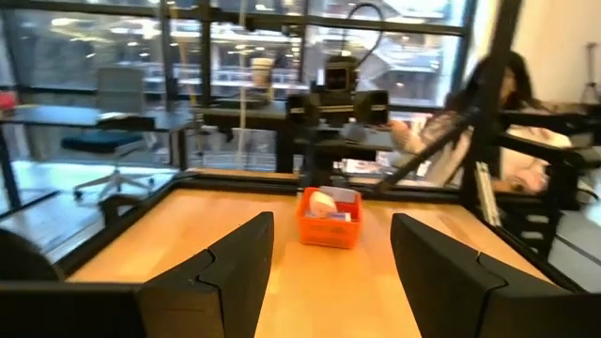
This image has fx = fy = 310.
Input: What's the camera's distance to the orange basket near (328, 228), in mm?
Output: 514 mm
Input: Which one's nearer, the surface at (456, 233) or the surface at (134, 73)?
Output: the surface at (456, 233)
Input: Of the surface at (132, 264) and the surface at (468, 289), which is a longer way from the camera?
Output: the surface at (132, 264)
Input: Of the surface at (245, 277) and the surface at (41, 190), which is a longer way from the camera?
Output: the surface at (41, 190)
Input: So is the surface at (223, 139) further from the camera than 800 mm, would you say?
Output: yes
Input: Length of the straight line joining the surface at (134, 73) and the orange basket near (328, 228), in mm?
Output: 2891 mm
